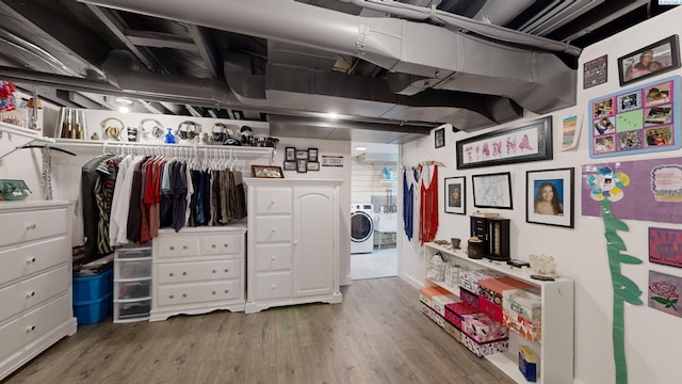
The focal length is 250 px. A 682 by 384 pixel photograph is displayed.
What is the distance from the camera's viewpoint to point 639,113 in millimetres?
1435

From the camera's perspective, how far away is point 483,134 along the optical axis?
8.30ft

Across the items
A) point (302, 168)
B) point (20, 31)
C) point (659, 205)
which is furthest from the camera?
point (302, 168)

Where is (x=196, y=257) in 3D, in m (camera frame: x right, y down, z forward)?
(-1.56, 0.71, 2.74)

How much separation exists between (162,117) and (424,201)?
11.4ft

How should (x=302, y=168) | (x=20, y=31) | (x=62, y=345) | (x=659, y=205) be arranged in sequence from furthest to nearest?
(x=302, y=168) → (x=62, y=345) → (x=20, y=31) → (x=659, y=205)

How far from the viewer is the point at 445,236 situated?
308 centimetres

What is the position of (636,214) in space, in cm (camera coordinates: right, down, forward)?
(169, 13, 145)

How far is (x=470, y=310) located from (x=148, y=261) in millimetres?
3267

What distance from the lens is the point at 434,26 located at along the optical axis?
1463 mm

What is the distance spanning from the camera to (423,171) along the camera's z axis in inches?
139

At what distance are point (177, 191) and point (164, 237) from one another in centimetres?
50

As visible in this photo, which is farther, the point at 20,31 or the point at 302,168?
the point at 302,168

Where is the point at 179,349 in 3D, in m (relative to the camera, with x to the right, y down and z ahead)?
(-1.40, 1.36, 2.19)

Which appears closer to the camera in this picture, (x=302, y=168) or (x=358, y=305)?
(x=358, y=305)

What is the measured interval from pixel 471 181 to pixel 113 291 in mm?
3976

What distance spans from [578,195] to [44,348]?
14.0ft

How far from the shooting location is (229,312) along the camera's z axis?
112 inches

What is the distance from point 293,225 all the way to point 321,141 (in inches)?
55.0

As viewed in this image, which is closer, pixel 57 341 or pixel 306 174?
pixel 57 341

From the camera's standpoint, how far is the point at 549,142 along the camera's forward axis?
75.5 inches

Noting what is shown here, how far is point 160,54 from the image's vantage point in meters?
2.11

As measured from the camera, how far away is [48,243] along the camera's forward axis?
85.4 inches
